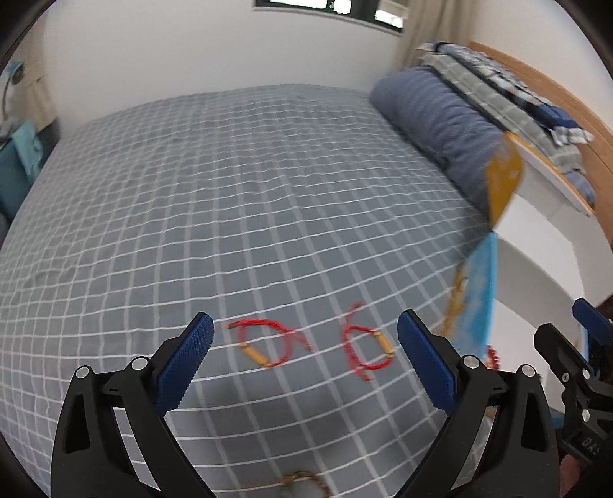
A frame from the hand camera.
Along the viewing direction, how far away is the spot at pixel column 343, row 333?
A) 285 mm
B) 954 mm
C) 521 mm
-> A
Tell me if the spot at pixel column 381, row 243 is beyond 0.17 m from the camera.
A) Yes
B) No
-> A
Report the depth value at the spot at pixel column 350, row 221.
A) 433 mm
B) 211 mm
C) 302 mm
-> A
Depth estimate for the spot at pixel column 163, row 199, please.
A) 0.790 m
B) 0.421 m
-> B
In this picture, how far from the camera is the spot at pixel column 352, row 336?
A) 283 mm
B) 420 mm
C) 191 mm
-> A
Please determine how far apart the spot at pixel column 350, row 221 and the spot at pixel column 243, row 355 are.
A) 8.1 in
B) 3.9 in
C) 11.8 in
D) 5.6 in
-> C
